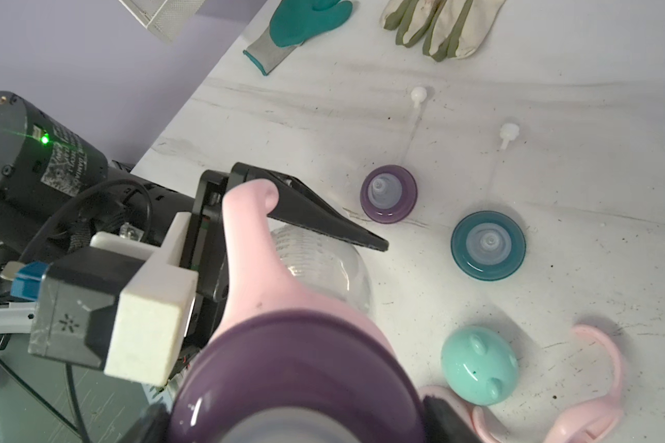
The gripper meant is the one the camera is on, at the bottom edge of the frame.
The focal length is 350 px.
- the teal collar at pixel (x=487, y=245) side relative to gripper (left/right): Right
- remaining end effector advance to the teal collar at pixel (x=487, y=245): 24.0 cm
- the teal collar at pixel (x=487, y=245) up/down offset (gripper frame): Down 8.5 cm
